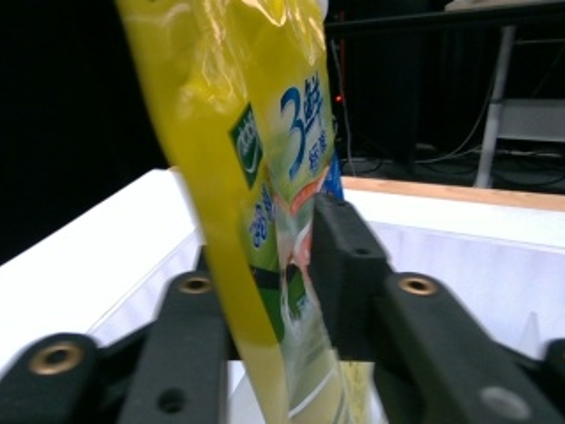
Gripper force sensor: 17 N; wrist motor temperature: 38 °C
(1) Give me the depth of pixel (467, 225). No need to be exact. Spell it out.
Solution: Thirty-five centimetres
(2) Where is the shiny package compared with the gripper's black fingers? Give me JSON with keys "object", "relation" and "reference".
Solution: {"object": "shiny package", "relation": "between", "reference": "the gripper's black fingers"}
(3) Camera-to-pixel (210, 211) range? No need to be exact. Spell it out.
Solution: Seven centimetres
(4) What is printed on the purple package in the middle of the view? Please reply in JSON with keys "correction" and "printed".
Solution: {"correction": "The package is mostly yellow, not purple", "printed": "a blue number 3 with Chinese characters"}
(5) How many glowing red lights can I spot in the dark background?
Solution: There is one small glowing red light.
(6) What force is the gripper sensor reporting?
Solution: The gripper force sensor is reporting 17 N.
